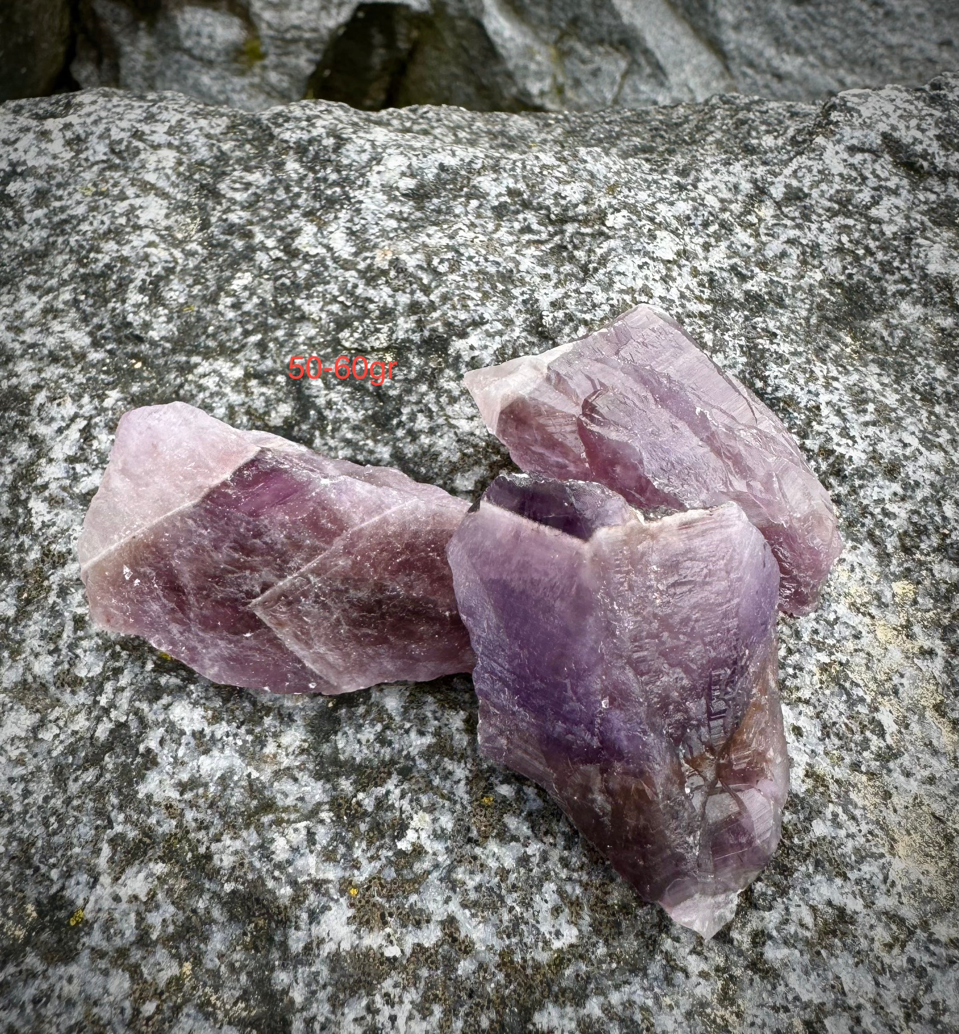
The longest side of the elongated purple crystal @ (633, 679) is approximately 6 cm.
The elongated purple crystal @ (633, 679) has a width of 4 cm.
The elongated purple crystal @ (633, 679) is at a depth of 15 cm.
